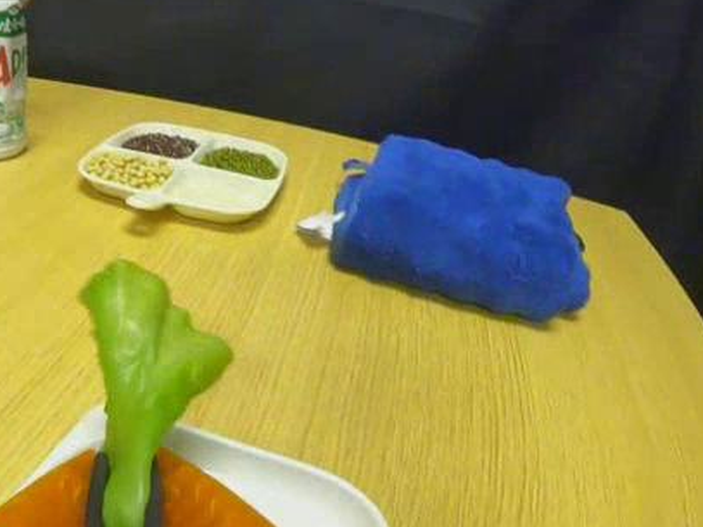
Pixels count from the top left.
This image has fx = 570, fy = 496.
Operator: How long would a straight line from pixel (177, 151) to pixel (92, 113) be (mm)? No need to be exact. Just the number.
Robot: 188
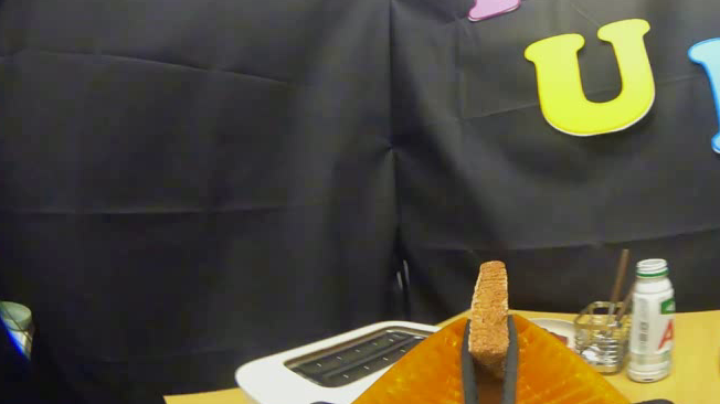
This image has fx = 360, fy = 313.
Operator: How long would a straight line from pixel (520, 151) to the toaster at (327, 376) be (mm)? No need to be exact. Just the number.
Robot: 719
